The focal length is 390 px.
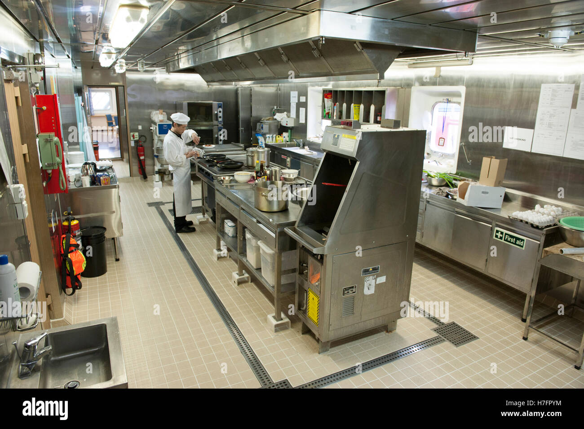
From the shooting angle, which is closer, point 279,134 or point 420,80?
point 420,80

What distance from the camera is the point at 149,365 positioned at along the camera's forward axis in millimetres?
3090

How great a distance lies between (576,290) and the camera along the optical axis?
4047 mm

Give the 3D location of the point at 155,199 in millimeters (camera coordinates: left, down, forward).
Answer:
(2787, -311, 7898)

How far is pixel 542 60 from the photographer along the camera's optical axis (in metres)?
4.11

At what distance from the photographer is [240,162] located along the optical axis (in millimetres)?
5602

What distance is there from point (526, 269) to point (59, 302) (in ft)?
14.7

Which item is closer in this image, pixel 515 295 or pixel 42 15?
pixel 42 15

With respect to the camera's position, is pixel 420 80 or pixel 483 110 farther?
pixel 420 80

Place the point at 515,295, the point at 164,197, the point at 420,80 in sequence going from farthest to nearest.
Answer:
the point at 164,197 → the point at 420,80 → the point at 515,295

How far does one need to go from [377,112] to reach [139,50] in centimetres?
371

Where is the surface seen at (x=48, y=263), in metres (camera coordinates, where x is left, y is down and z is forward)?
(2.23, 0.45, 3.54)

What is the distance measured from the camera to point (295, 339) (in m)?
3.49

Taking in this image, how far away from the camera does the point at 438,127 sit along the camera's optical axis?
5852mm

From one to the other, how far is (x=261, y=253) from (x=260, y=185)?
686mm

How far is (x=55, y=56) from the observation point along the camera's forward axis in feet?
19.0

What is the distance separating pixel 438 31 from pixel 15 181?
10.8ft

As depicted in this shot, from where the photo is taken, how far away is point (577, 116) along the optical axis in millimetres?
3871

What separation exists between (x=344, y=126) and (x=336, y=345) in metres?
1.89

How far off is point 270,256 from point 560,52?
356 cm

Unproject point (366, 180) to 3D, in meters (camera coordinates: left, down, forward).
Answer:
(-0.57, -0.26, 2.96)

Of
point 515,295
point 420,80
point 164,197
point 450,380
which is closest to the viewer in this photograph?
point 450,380

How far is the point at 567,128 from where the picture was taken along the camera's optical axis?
395 centimetres
